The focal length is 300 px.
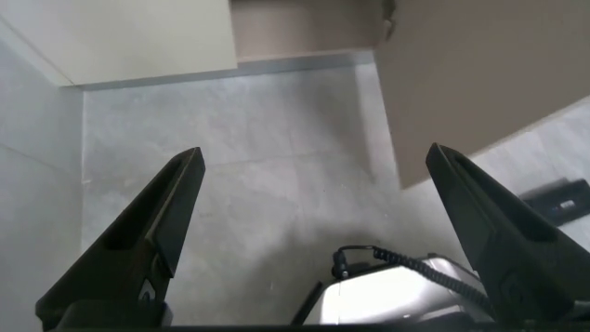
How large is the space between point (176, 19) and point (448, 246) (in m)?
0.851

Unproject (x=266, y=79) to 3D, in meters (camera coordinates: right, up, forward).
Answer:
(-0.086, 0.252, 0.887)

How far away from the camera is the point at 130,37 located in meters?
0.606

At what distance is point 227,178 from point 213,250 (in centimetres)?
18.7

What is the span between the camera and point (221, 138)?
83.0 cm

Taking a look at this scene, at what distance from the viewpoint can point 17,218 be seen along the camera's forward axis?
0.541 meters

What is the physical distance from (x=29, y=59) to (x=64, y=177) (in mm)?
254

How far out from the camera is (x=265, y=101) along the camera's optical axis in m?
0.871

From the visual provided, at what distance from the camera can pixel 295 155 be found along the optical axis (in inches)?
33.04

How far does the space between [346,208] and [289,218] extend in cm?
15.3

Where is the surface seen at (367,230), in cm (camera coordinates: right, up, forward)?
(18.9, -16.8, 79.9)

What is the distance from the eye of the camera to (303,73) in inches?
35.60

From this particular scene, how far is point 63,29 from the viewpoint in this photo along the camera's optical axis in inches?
21.97

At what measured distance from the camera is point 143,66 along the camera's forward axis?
27.30 inches

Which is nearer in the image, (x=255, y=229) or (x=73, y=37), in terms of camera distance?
(x=73, y=37)

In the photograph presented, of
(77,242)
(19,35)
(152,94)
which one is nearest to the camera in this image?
(19,35)

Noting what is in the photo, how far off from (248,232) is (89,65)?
522 millimetres

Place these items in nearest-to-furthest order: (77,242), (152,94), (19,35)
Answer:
(19,35) → (77,242) → (152,94)

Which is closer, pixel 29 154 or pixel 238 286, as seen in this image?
pixel 29 154

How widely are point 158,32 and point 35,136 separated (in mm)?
331

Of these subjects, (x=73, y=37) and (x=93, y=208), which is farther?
(x=93, y=208)

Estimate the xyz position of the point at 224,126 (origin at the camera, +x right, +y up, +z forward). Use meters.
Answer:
(-0.196, 0.108, 0.839)

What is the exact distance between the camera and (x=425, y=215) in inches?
32.64
